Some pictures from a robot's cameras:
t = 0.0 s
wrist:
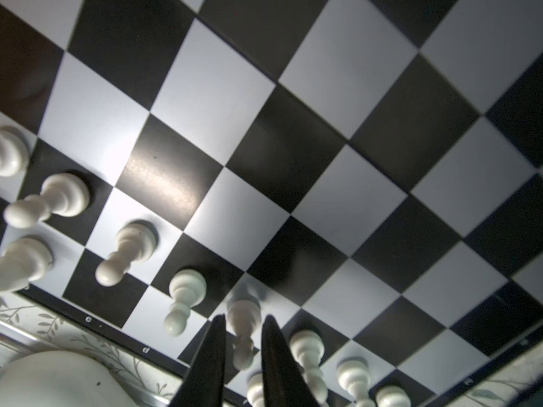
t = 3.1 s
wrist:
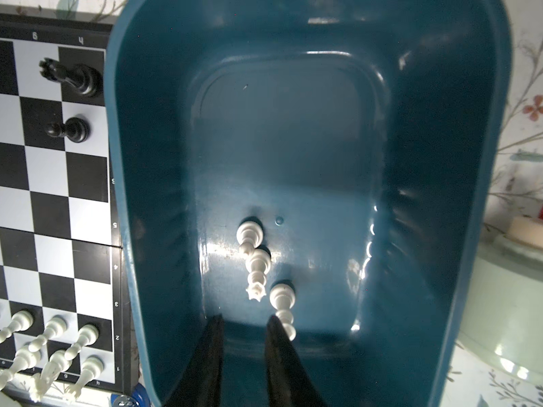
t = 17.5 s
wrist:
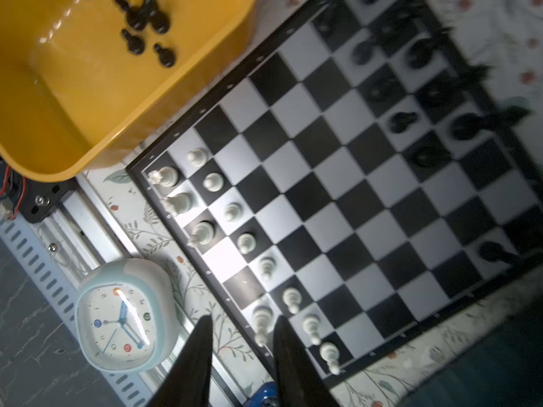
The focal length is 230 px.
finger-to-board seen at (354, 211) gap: 0.15 metres
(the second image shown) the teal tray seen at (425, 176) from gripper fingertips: 0.12 metres
